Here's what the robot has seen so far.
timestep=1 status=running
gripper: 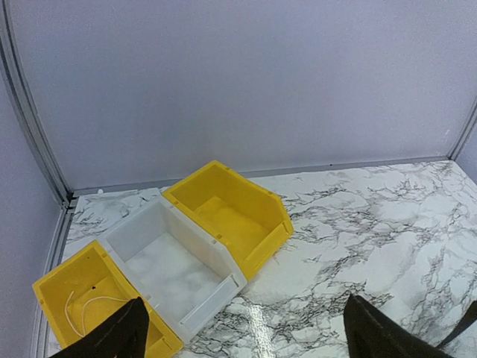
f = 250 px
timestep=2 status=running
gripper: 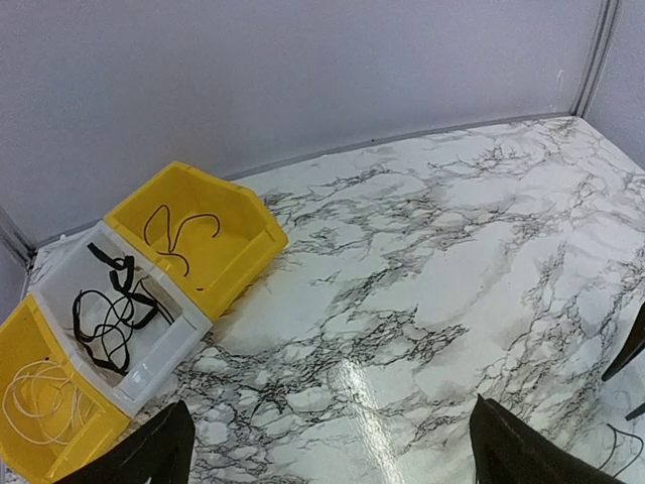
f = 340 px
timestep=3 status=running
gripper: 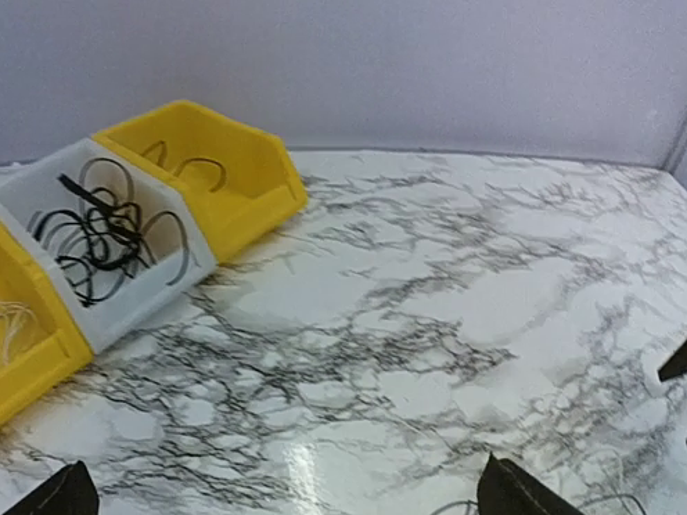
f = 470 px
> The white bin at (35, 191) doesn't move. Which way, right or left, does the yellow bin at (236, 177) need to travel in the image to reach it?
Left
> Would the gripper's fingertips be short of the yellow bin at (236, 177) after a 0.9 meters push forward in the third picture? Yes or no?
No
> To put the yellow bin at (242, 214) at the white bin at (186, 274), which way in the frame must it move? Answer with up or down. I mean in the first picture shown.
Down
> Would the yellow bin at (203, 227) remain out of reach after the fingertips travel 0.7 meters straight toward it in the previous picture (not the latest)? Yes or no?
No
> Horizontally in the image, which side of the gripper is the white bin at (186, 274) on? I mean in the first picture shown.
Left
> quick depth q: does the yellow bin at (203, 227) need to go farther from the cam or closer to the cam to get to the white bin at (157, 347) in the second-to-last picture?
Closer
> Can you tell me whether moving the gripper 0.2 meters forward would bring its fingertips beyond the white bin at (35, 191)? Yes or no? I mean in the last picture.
No
